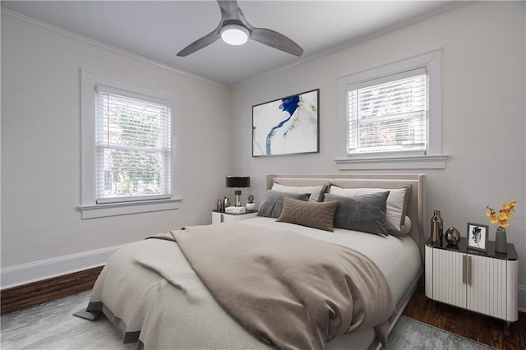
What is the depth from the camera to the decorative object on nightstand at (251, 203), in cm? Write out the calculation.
Edge pixels: (250, 193), (250, 211)
True size across the line of sight ≈ 28.5 cm
Size in the image = 211 - 193 = 18 px
Focal length ≈ 250 px
Distance from the camera = focal length × true size / size in the image = 250 × 28.5 / 18 = 395.8 cm
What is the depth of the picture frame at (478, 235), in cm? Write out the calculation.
Edge pixels: (477, 223), (477, 250)
True size across the line of sight ≈ 21.0 cm
Size in the image = 250 - 223 = 27 px
Distance from the camera = focal length × true size / size in the image = 250 × 21.0 / 27 = 194.4 cm
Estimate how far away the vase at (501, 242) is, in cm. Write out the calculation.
Edge pixels: (500, 226), (500, 254)
True size across the line of sight ≈ 20.6 cm
Size in the image = 254 - 226 = 28 px
Distance from the camera = focal length × true size / size in the image = 250 × 20.6 / 28 = 183.9 cm
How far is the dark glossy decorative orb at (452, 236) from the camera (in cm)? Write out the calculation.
Edge pixels: (452, 226), (452, 246)
True size across the line of sight ≈ 16.1 cm
Size in the image = 246 - 226 = 20 px
Distance from the camera = focal length × true size / size in the image = 250 × 16.1 / 20 = 201.3 cm
